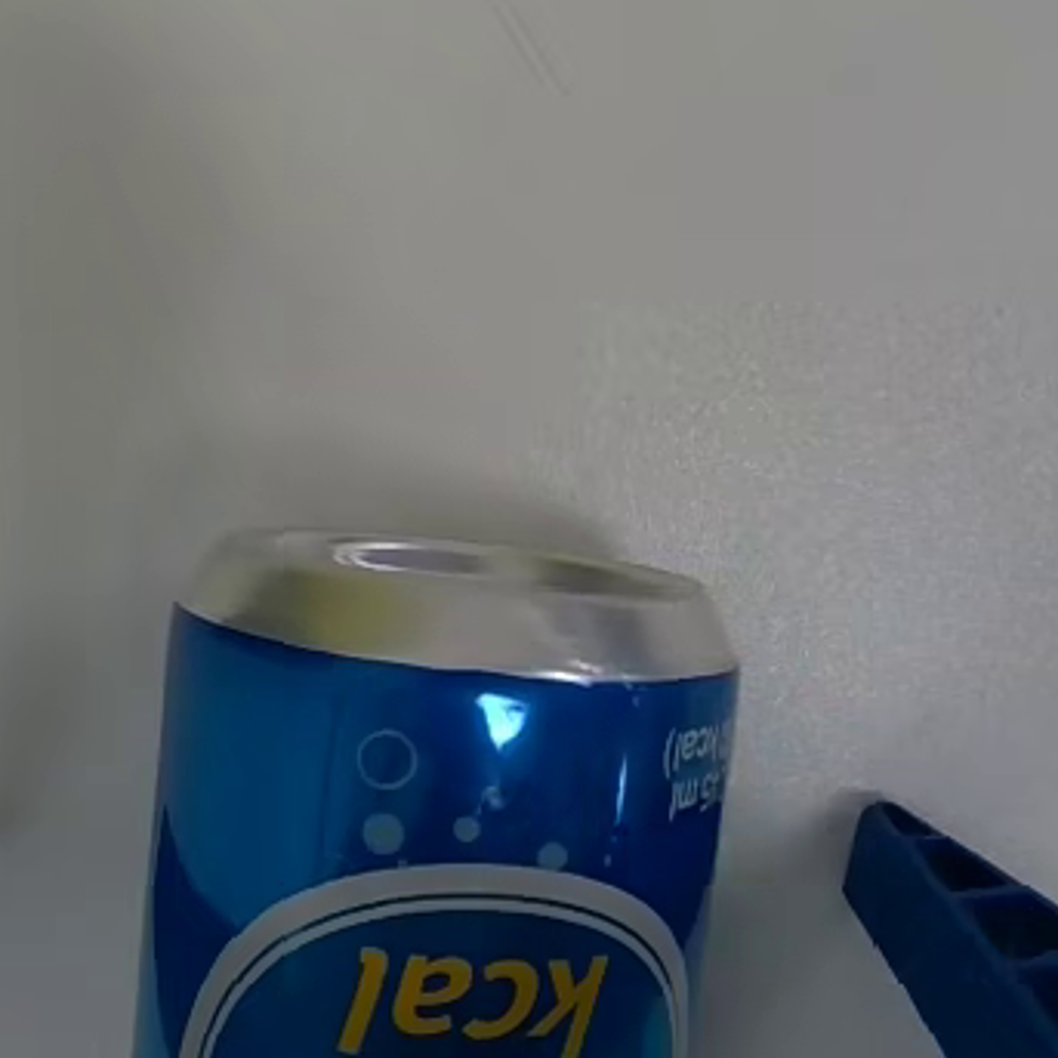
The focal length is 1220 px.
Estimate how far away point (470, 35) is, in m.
0.14
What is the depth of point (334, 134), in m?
0.14
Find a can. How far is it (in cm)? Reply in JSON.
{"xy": [427, 1044], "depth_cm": 9.0}
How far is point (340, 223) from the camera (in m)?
0.14
